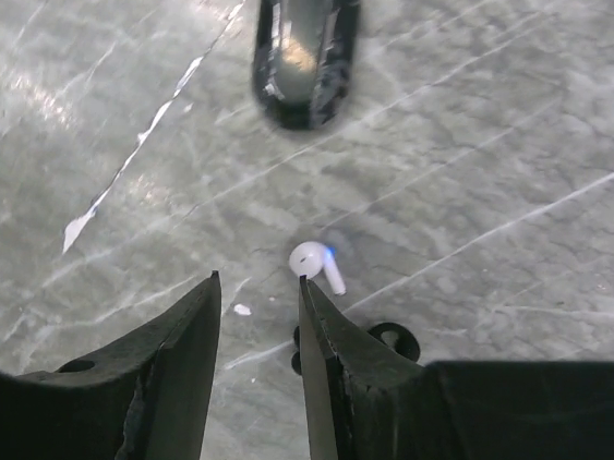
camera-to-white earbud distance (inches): 7.9
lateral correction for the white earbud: right
